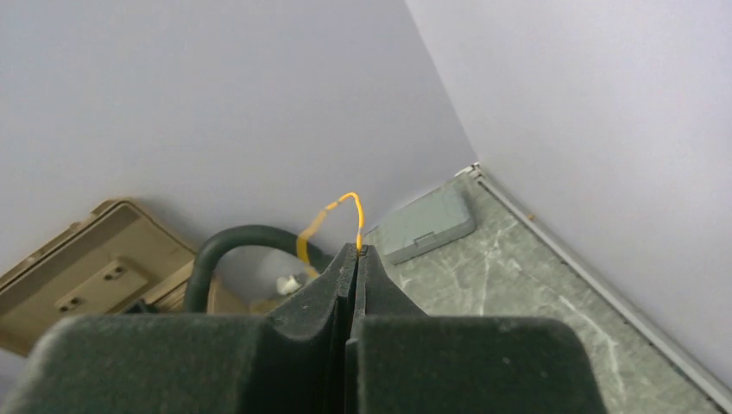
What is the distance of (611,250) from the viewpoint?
515mm

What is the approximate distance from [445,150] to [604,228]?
42.8 centimetres

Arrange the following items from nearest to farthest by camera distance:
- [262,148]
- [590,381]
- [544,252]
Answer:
[590,381]
[544,252]
[262,148]

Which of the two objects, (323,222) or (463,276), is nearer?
(463,276)

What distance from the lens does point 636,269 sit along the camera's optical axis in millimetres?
483

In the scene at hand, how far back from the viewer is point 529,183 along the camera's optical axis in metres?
0.656

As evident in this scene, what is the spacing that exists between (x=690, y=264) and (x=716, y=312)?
0.202ft

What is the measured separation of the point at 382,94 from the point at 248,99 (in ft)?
0.853

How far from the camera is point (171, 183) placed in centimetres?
73.9

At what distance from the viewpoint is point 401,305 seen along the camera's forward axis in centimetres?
8.6

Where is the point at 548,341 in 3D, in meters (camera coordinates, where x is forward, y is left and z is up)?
(0.032, -0.015, -0.012)

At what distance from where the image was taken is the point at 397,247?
0.775m

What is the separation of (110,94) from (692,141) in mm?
782

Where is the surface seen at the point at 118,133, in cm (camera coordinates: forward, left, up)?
(66.5, 45.5, 12.9)

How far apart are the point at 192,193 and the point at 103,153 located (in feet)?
0.543

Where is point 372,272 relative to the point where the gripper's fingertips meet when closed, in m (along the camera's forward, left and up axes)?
(-0.040, -0.006, -0.001)

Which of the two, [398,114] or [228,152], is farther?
[398,114]

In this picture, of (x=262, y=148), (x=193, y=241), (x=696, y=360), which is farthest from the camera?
(x=193, y=241)

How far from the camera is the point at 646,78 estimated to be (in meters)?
0.280

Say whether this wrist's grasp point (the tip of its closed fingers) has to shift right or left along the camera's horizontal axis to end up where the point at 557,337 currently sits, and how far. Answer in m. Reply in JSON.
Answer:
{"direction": "right", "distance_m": 0.022}

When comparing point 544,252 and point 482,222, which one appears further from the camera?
point 482,222

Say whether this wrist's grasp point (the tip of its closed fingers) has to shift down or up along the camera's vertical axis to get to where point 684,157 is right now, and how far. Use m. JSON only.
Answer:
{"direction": "up", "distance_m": 0.057}

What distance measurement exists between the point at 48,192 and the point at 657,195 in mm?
933

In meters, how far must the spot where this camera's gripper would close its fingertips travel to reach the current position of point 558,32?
0.316

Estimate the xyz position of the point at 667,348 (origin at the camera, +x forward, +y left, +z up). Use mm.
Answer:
(478, -381, -185)

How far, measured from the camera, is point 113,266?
2.544 feet

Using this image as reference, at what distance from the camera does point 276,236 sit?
813 millimetres
